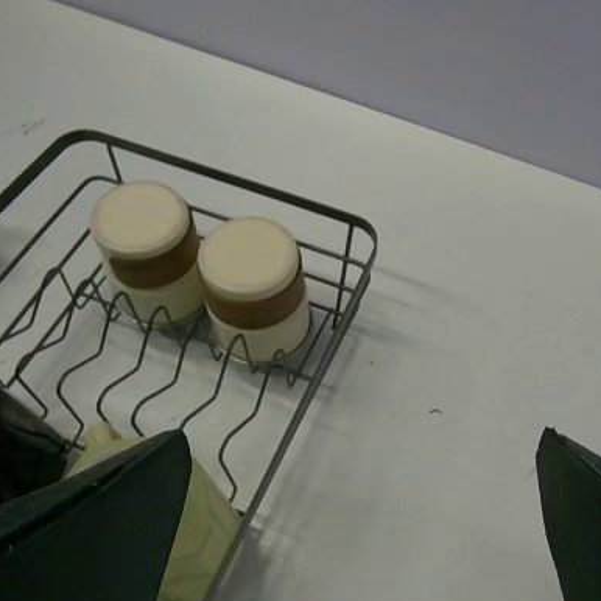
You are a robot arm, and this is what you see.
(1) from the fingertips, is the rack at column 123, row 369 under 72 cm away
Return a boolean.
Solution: True
